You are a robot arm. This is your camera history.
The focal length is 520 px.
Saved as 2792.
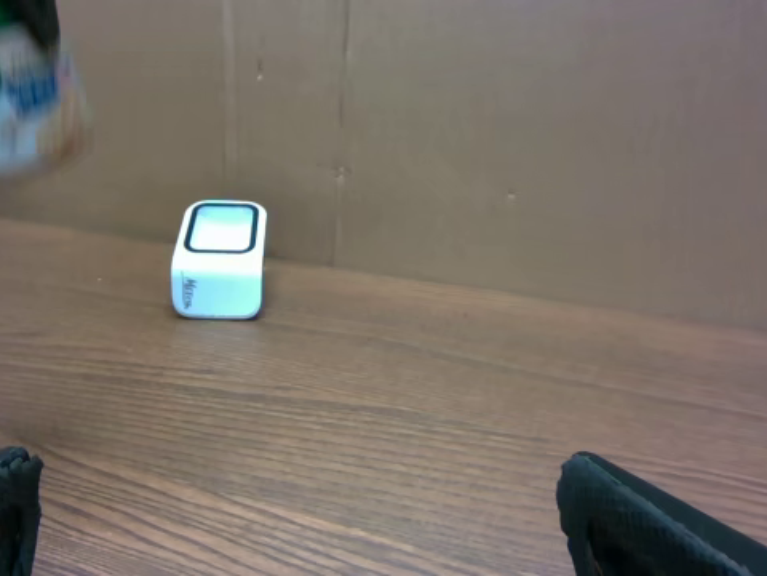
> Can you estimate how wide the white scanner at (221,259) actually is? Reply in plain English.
Roughly 8.9 centimeters.
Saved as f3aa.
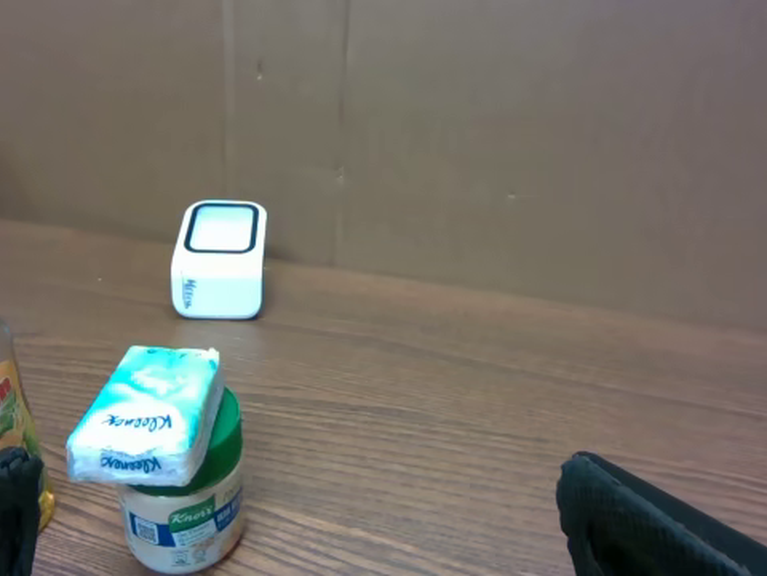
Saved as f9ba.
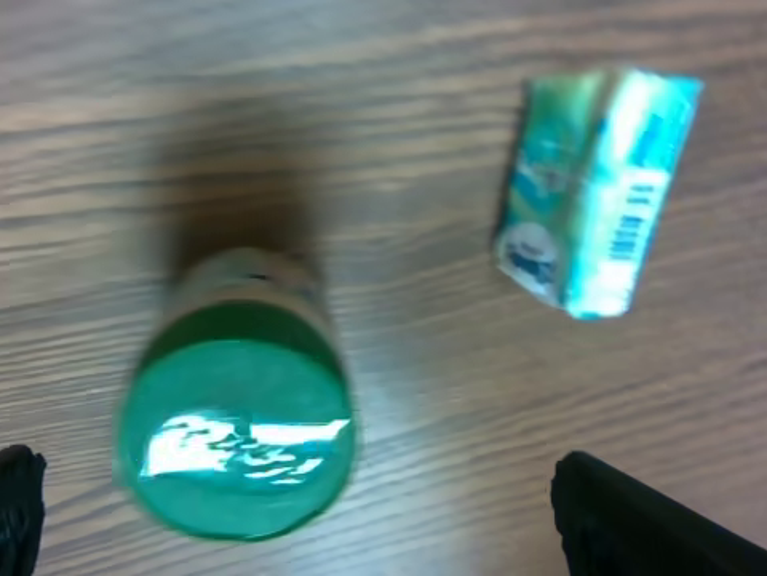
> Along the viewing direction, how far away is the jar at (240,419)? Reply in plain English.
11.9 centimeters from the camera.
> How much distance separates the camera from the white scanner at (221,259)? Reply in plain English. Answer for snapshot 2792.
It's roughly 51.0 centimeters from the lens.
